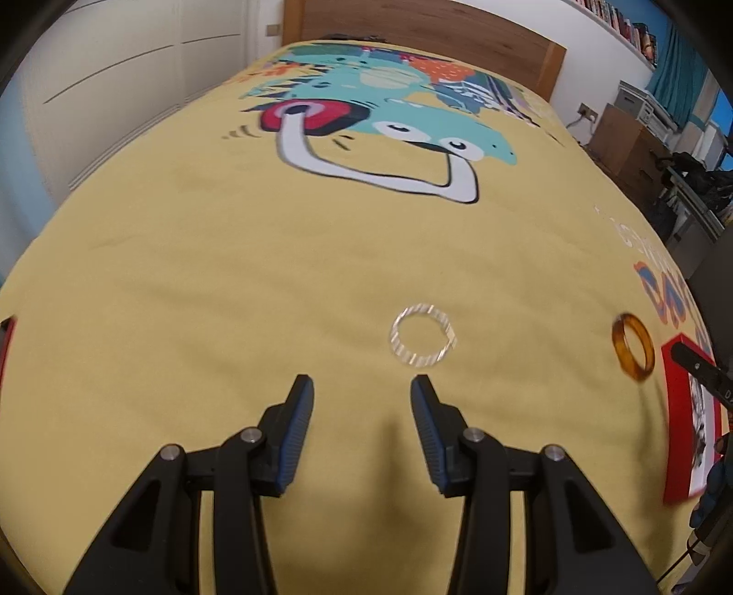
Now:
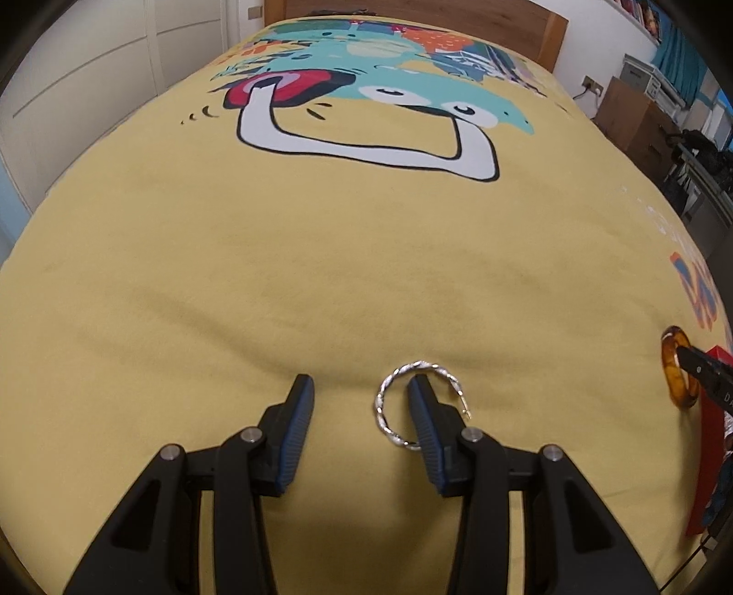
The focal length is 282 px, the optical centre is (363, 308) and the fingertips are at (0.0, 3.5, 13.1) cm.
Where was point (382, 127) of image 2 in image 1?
[392, 159]
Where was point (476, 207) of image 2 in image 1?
[458, 221]
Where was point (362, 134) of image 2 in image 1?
[377, 164]
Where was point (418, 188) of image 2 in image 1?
[417, 207]
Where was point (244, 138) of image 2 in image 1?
[287, 160]
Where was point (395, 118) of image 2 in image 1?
[402, 152]
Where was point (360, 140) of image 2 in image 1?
[376, 170]
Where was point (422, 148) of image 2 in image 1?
[421, 177]
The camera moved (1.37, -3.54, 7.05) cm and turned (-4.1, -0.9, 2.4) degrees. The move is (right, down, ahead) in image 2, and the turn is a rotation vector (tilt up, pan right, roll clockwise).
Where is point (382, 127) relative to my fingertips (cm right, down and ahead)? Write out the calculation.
Match in image 1: (392, 159)
Lens distortion: too large to triangulate
Estimated depth: about 21.0 cm
Right of the camera: about 1.7 cm
Down from the camera: about -15.9 cm
From the fingertips = (right, down, depth) - fingertips = (1.7, -15.9, 21.0) - (0.0, 3.5, 13.1) = (1.7, -19.4, 7.9) cm
If I closed now, would that point be between the fingertips? no
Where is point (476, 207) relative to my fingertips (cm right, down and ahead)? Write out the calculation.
Match in image 1: (458, 221)
Lens distortion: too large to triangulate
Estimated depth: about 16.4 cm
Right of the camera: about 7.3 cm
Down from the camera: about -6.6 cm
From the fingertips = (right, down, depth) - fingertips = (7.3, -6.6, 16.4) - (0.0, 3.5, 13.1) = (7.3, -10.1, 3.3) cm
If I closed now, would that point be between the fingertips? no
